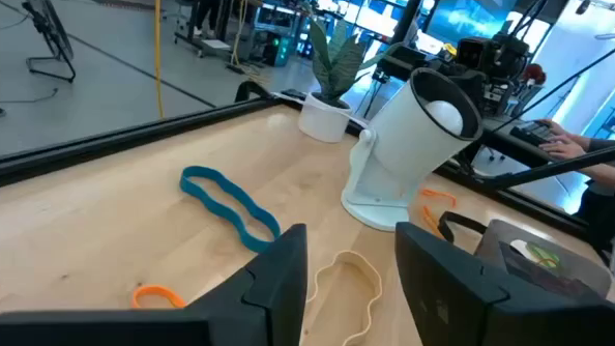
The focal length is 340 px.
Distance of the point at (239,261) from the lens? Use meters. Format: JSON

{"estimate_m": 0.32}

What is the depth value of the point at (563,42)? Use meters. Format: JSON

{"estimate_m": 4.42}

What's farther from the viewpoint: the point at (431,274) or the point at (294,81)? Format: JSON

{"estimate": "point at (294,81)"}

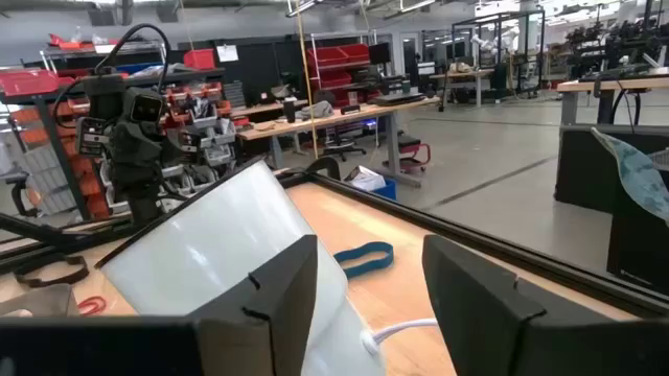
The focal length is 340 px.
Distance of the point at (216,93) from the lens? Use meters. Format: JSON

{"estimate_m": 2.17}

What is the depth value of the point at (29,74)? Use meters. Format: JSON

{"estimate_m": 2.08}

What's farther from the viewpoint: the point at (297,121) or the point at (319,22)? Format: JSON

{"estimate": "point at (319,22)"}

